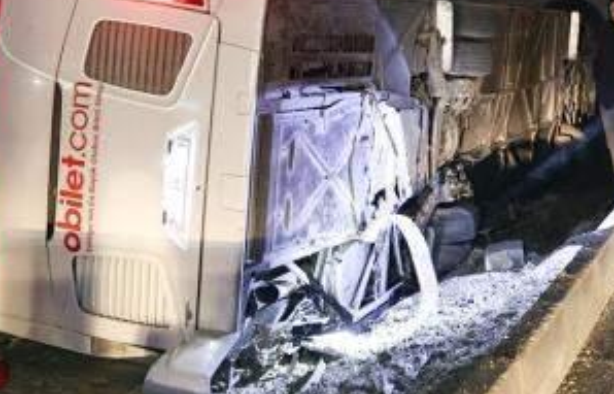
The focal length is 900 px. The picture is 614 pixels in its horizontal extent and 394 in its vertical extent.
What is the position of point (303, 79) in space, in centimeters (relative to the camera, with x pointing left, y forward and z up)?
(1, 438, 57)

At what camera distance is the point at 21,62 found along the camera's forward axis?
4.33 m

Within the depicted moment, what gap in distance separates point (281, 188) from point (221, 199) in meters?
0.37

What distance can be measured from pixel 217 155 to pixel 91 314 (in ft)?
3.37

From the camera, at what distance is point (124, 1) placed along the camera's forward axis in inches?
161

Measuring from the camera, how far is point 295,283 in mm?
4612

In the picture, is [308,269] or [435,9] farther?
[435,9]

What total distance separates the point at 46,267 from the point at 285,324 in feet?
3.94

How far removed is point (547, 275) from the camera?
213 inches

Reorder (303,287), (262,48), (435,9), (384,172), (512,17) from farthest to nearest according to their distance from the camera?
(512,17)
(435,9)
(384,172)
(303,287)
(262,48)

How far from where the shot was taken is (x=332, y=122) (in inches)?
188

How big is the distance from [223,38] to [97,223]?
106 centimetres

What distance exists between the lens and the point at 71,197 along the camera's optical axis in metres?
4.29

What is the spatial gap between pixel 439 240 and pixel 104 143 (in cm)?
371

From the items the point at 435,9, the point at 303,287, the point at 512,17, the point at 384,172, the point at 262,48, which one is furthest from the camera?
the point at 512,17

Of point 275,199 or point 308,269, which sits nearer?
point 275,199

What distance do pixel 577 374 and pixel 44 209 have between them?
2.55m

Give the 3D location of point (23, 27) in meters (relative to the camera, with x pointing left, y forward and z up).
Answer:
(1.33, 4.31, 0.80)

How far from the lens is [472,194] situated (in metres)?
8.59

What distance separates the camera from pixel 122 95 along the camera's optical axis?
13.6 ft

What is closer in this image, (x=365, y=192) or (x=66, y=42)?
(x=66, y=42)

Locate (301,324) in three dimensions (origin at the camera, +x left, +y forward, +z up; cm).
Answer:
(2, 484, -67)

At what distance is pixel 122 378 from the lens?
4.78 m
